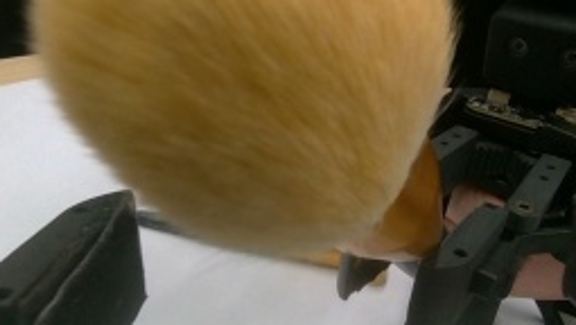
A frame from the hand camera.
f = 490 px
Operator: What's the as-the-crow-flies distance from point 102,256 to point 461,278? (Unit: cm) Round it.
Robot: 8 cm
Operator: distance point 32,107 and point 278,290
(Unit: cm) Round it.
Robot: 29 cm
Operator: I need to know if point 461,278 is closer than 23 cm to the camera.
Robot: yes
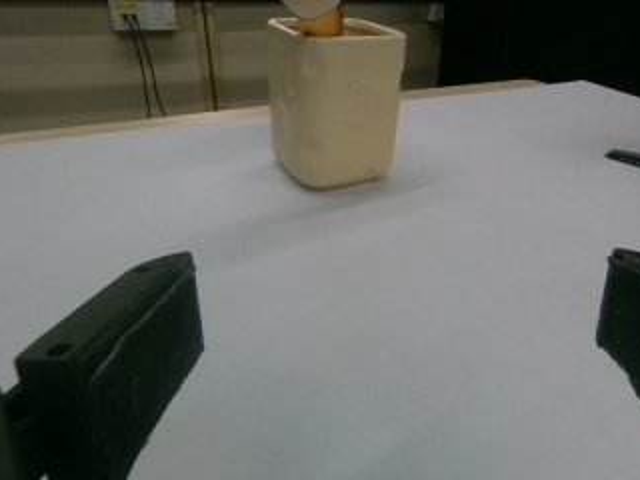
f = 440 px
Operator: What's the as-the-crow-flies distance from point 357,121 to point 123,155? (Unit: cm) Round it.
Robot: 21 cm
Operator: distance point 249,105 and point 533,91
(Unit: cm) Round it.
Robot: 115 cm
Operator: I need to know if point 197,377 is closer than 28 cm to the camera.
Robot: yes
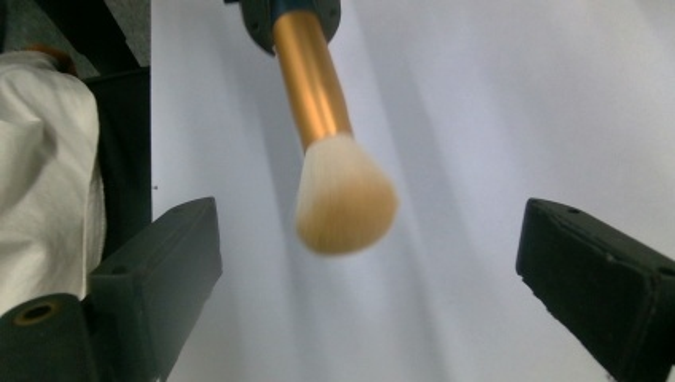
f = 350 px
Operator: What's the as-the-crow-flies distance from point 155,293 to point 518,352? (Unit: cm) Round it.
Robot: 16 cm
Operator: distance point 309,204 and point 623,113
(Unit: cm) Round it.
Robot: 19 cm
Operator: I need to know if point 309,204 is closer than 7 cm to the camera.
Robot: no
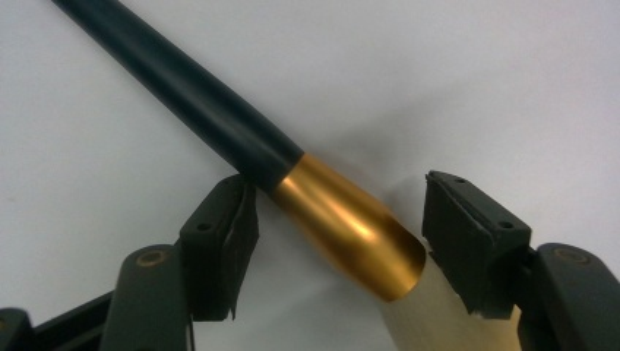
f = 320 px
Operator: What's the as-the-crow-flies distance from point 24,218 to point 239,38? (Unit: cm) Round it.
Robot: 8 cm
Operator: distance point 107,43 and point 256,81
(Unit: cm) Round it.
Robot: 4 cm
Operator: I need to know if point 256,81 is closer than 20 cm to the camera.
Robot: yes
